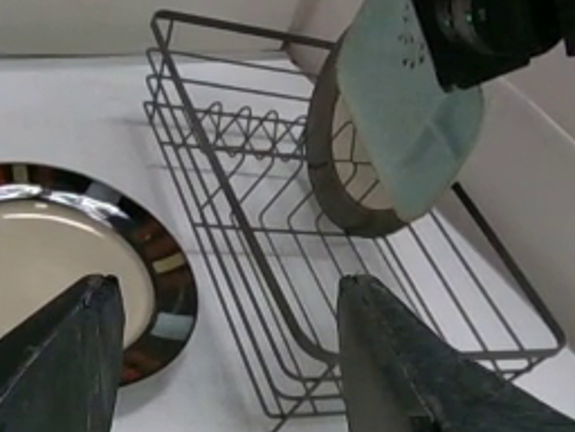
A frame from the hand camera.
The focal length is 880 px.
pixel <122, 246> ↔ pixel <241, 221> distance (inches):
3.8
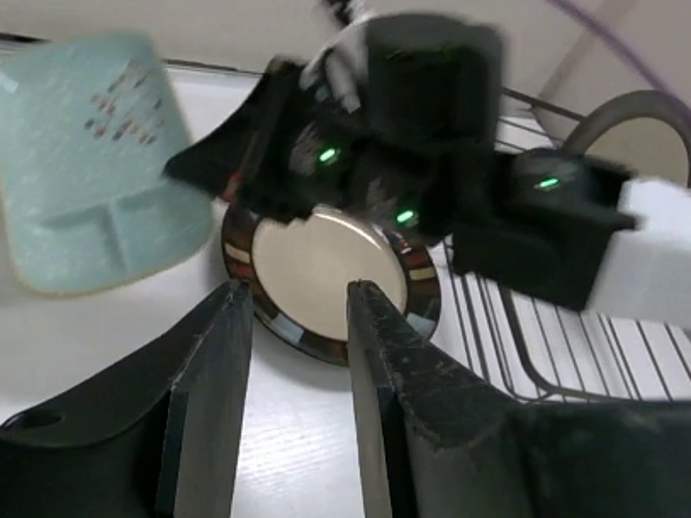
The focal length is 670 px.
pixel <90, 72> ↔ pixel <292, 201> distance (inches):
8.2
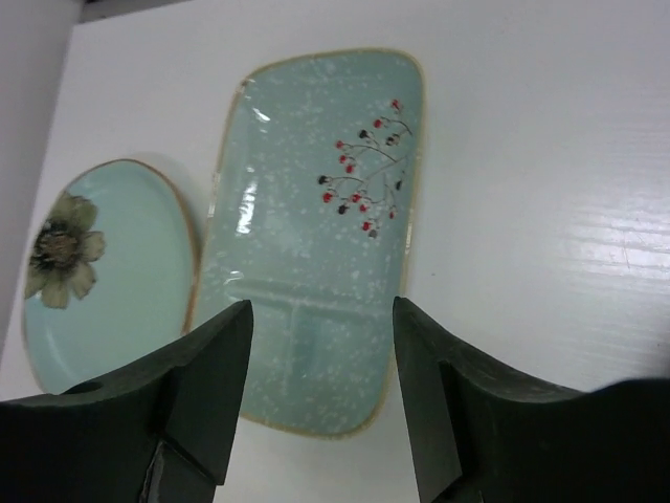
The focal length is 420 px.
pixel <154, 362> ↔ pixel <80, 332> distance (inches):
11.9
